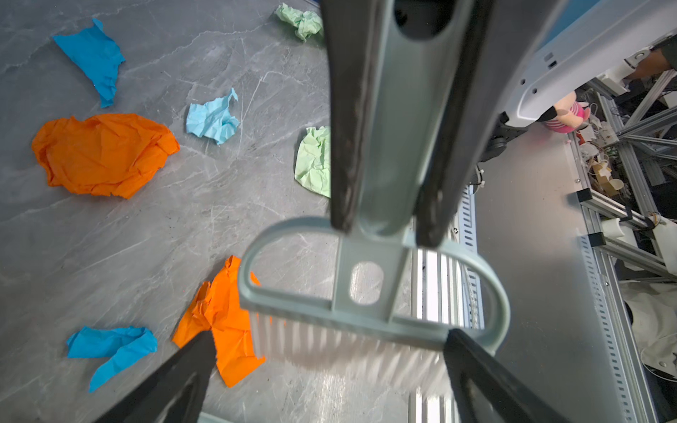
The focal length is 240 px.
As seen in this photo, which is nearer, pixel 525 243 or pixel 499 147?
pixel 499 147

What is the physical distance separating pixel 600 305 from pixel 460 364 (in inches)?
27.62

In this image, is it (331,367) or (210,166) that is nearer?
(331,367)

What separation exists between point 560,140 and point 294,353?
0.909 m

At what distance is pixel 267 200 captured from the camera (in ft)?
1.044

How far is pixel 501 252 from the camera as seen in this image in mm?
466

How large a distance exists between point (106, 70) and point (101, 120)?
0.088 metres

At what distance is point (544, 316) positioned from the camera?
0.462 meters

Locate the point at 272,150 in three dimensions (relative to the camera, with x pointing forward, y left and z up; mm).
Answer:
(342, 96, 82)

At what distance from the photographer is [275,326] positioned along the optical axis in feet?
0.346

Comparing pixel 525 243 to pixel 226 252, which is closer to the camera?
pixel 226 252

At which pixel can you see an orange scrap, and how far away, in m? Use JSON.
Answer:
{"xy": [226, 323], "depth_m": 0.246}

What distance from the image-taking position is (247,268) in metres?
0.098

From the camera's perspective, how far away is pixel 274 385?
26.3 cm

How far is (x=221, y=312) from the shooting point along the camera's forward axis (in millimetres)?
244

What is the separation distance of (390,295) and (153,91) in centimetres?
37.7

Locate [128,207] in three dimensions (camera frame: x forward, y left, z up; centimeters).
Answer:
(25.5, 23.1, 0.4)

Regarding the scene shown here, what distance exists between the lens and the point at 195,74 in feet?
1.080
